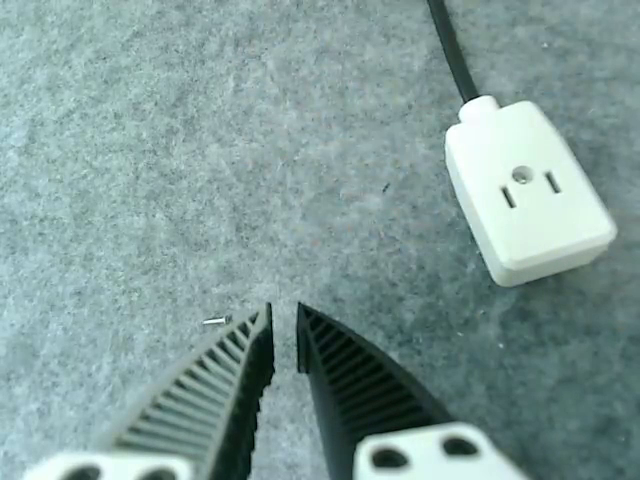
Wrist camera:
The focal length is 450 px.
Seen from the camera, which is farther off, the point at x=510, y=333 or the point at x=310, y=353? the point at x=510, y=333
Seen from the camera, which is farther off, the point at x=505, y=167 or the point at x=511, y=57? the point at x=511, y=57
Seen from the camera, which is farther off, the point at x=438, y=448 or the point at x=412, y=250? the point at x=412, y=250
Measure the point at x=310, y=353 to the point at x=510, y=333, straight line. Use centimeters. 6.4cm
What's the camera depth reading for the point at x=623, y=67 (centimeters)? 14.4cm
